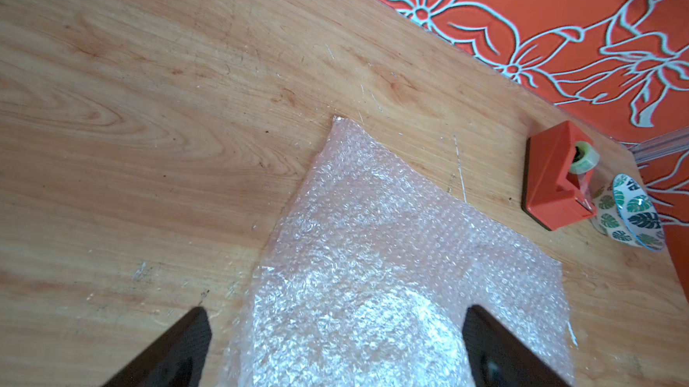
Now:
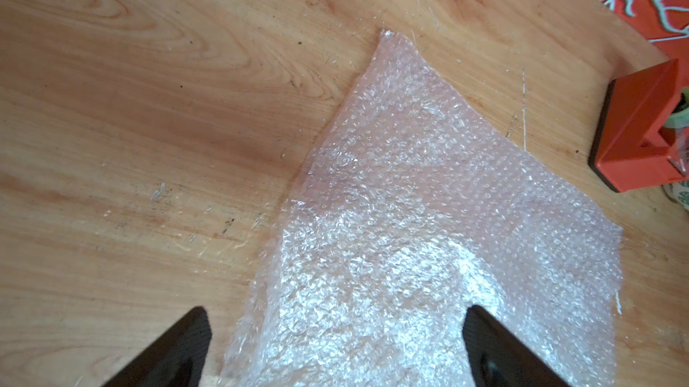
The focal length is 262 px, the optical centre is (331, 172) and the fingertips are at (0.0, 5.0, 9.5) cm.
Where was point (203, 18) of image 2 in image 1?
[185, 119]
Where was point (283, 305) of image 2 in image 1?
[256, 371]
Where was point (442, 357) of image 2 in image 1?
out of view
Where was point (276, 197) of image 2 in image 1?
[248, 265]
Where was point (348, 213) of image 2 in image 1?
[314, 273]
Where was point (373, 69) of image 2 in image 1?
[328, 148]
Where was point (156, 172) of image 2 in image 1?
[138, 254]
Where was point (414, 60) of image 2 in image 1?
[362, 138]
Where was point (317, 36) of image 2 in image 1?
[281, 125]
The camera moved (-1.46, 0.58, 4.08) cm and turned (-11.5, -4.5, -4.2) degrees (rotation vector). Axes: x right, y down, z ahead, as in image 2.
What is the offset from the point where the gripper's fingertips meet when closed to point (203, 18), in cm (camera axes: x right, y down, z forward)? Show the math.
Same point in image 1: (185, 119)
Lens distortion: small, but non-square pixels can throw off triangulation
Estimated depth ≈ 20.3 cm
Right of the camera ≈ -10.0 cm
Down from the camera ≈ -11.2 cm
Offset = (right, down, depth) - fingertips = (-10.0, -11.2, 20.3) - (0.0, 5.0, 9.5) = (-10.0, -16.2, 10.8) cm
Would the fingertips close on that exact spot? no
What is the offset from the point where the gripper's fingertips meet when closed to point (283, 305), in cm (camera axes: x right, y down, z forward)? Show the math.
Same point in image 1: (256, 371)
Lens distortion: small, but non-square pixels can throw off triangulation
Estimated depth ≈ 19.2 cm
Right of the camera ≈ -3.6 cm
Down from the camera ≈ 9.1 cm
Offset = (right, down, depth) - fingertips = (-3.6, 9.1, 19.2) - (0.0, 5.0, 9.5) = (-3.6, 4.1, 9.7) cm
Would the fingertips close on that exact spot? no
